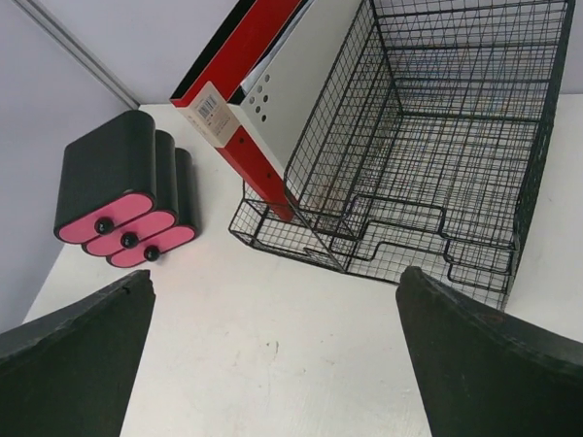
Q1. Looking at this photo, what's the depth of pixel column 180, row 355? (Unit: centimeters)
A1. 68.0 centimeters.

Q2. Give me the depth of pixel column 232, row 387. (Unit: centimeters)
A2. 61.7 centimeters.

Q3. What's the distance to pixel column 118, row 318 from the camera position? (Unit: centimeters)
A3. 11.1 centimeters.

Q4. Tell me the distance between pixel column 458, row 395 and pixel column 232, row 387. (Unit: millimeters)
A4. 574 millimeters.

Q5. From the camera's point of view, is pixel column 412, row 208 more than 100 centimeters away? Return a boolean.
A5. False

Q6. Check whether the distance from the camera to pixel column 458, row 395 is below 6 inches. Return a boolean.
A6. True

